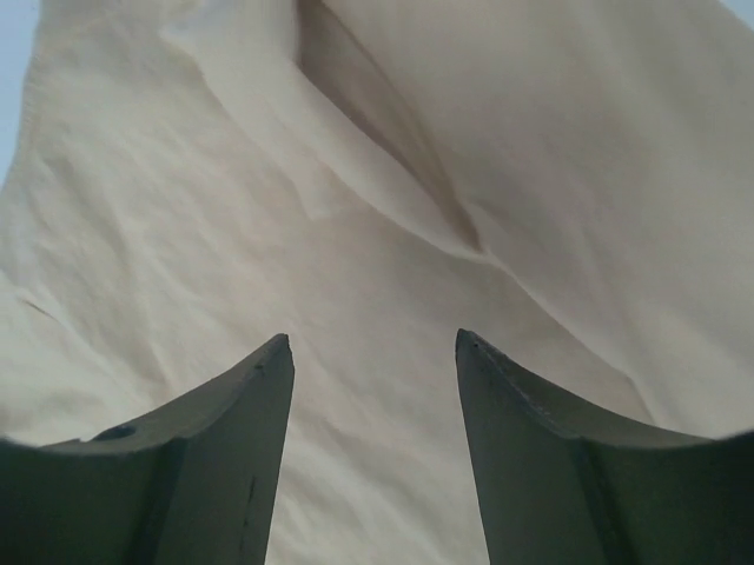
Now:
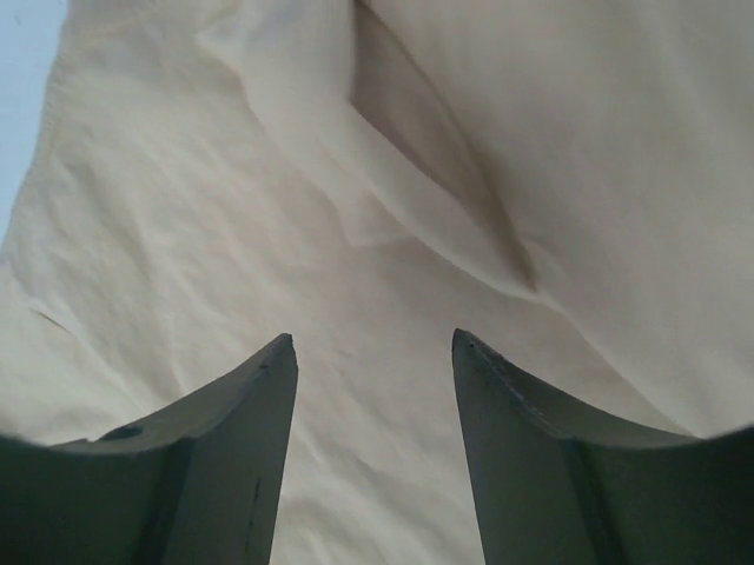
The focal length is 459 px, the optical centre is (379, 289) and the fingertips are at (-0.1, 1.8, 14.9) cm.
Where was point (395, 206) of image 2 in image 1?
[349, 178]
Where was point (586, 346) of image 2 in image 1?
[531, 302]
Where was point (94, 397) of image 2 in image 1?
[81, 380]
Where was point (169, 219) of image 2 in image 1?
[142, 206]
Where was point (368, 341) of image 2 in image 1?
[331, 311]
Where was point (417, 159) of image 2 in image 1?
[367, 131]
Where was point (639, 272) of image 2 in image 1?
[576, 230]
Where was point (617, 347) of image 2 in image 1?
[561, 303]
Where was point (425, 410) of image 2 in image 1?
[390, 375]
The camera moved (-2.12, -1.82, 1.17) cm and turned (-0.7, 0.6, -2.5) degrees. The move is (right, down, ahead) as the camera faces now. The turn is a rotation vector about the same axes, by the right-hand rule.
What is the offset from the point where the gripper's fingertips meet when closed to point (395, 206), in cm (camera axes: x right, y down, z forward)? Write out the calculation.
Match in image 1: (349, 178)
Lens distortion: small
Corrected for the turn = (349, 178) rotated by (0.7, -0.6, 2.5) degrees = (349, 171)
Disparity in x = 349 - 395 = -46 px
Pixels from centre = 349 - 379 = -30 px
Depth = (focal length × move right - pixels from centre × move ahead) / disparity = (459 × (-2.12) - (-30) × 1.17) / (-46) = (-973.08 - (-35.1)) / (-46) = -937.98 / (-46) = 20.4 cm
Right of the camera = (x - centre x) × depth / focal length = (395 - 379) × 20.4 / 459 = 0.7 cm
Down from the camera = (y - centre y) × depth / focal length = (206 - 289) × 20.4 / 459 = -3.7 cm
From the fingertips = (right, down, depth) - fingertips = (0.7, -3.7, 20.4) - (-0.1, 1.8, 14.9) = (0.8, -5.5, 5.5) cm
Would the fingertips close on that exact spot? no
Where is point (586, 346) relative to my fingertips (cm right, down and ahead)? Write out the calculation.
Match in image 1: (531, 302)
Lens distortion: small
Corrected for the turn = (531, 302) rotated by (0.7, -0.6, 2.5) degrees = (525, 303)
Disparity in x = 525 - 586 = -61 px
Pixels from centre = 525 - 379 = 146 px
Depth = (focal length × move right - pixels from centre × move ahead) / disparity = (459 × (-2.12) - 146 × 1.17) / (-61) = (-973.08 - 170.82) / (-61) = -1143.9 / (-61) = 18.8 cm
Right of the camera = (x - centre x) × depth / focal length = (586 - 379) × 18.8 / 459 = 8.5 cm
Down from the camera = (y - centre y) × depth / focal length = (346 - 289) × 18.8 / 459 = 2.3 cm
From the fingertips = (right, down, depth) - fingertips = (8.5, 2.3, 18.8) - (-0.1, 1.8, 14.9) = (8.6, 0.5, 3.9) cm
Would the fingertips close on that exact spot? no
